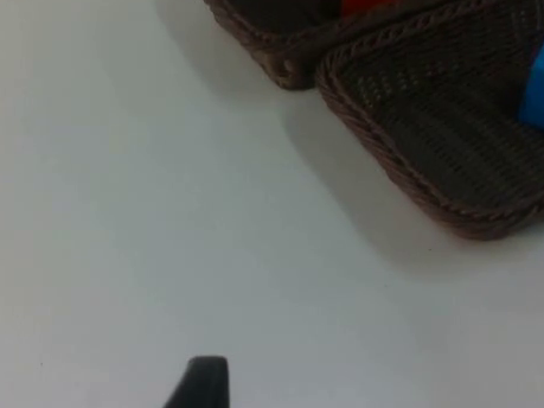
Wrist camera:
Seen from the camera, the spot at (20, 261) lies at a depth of 49.9 cm.
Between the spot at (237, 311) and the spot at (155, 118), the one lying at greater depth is the spot at (155, 118).
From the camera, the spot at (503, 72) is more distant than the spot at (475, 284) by 10.9 cm.
